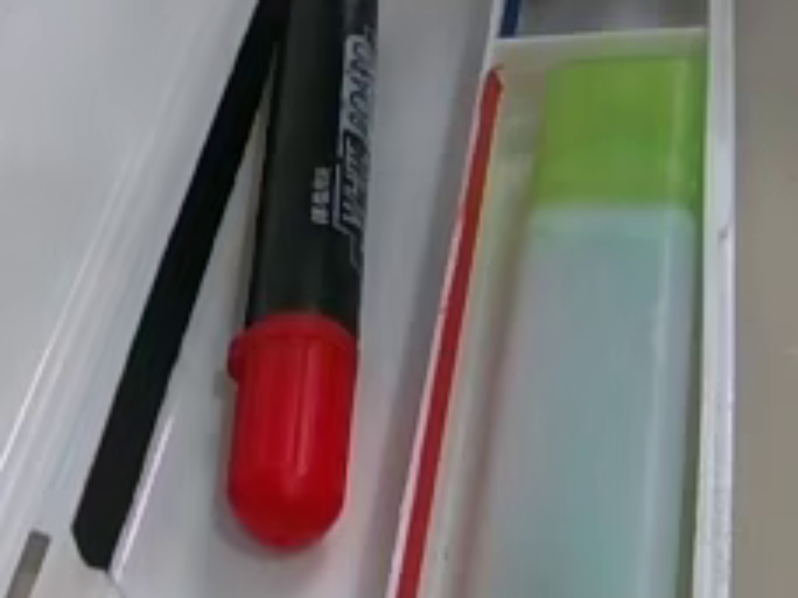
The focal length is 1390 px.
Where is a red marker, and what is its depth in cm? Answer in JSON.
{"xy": [292, 361], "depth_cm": 20.8}
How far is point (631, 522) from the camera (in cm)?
18.7
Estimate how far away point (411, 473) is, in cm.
20.2
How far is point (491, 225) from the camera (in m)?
0.231
